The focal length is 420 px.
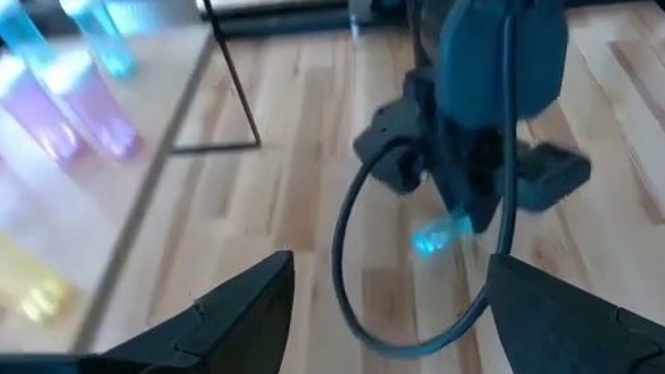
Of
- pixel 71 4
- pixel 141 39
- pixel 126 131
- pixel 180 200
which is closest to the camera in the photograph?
pixel 126 131

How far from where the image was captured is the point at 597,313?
2.73 inches

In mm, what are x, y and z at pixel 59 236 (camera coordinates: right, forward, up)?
(-151, 243, -27)

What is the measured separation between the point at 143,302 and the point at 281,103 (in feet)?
0.907

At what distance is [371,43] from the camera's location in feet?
1.939

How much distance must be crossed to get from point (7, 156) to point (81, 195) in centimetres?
8.1

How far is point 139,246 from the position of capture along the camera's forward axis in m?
0.424

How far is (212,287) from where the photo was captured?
14.92 inches

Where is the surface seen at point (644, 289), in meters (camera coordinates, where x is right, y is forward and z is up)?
(0.245, 0.311, -0.080)

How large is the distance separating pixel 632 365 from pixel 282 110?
49.5cm

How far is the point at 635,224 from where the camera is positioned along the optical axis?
34.7 centimetres

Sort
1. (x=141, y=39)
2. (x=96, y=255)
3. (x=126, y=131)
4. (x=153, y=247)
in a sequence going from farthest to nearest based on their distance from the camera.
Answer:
(x=153, y=247) → (x=141, y=39) → (x=126, y=131) → (x=96, y=255)

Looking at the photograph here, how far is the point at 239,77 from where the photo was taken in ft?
1.928

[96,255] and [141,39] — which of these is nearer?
[96,255]

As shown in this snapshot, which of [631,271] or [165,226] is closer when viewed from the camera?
[631,271]

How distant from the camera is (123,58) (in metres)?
0.342

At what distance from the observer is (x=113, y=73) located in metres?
0.345

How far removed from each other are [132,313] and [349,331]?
19.2 centimetres

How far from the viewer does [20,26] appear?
33.2cm

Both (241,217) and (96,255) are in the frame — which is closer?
(96,255)

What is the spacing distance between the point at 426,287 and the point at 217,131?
31.4 cm

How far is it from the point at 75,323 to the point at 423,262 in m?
0.253

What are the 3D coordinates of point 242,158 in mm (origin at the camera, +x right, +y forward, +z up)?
(-99, 480, 31)
